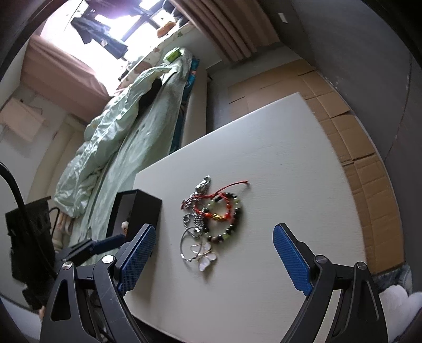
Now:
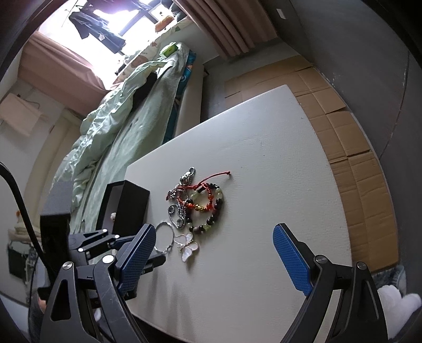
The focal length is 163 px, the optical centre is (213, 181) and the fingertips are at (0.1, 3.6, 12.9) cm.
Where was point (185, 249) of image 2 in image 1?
[202, 259]
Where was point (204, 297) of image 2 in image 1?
[222, 305]
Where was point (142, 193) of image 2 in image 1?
[154, 202]
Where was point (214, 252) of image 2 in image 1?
[232, 261]
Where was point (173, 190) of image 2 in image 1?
[189, 199]
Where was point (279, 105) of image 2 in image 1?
[293, 112]
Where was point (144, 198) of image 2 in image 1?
[157, 206]
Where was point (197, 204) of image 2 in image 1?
[214, 213]
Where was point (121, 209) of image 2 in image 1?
[134, 218]
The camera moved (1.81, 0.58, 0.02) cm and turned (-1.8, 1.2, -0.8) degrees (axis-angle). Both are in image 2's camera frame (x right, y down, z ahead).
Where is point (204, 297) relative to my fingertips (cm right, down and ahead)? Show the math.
Same point in image 1: (222, 305)
Lens distortion: too large to triangulate
Estimated depth ≈ 15.8 cm
Right of the camera ≈ -1.1 cm
Down from the camera ≈ 13.8 cm
From the fingertips = (right, down, depth) - fingertips = (-1.1, 13.8, 15.8) - (0.1, 3.6, 12.9) = (-1.2, 10.2, 2.9) cm
Between the fingers? no
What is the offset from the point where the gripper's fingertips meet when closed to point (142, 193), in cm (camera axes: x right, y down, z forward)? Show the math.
Same point in image 1: (154, 202)
Lens distortion: small
Corrected for the turn = (154, 202) rotated by (1.8, -1.2, 0.8) degrees = (150, 196)
Shift in x = 150 - 142 = 8 px, too small to triangulate
Estimated depth ≈ 28.9 cm
Right of the camera ≈ -13.5 cm
Down from the camera ≈ 2.3 cm
From the fingertips = (right, down, depth) - fingertips = (-13.5, 2.3, 28.9) - (0.1, 3.6, 12.9) = (-13.6, -1.3, 16.0) cm
Between the fingers? no
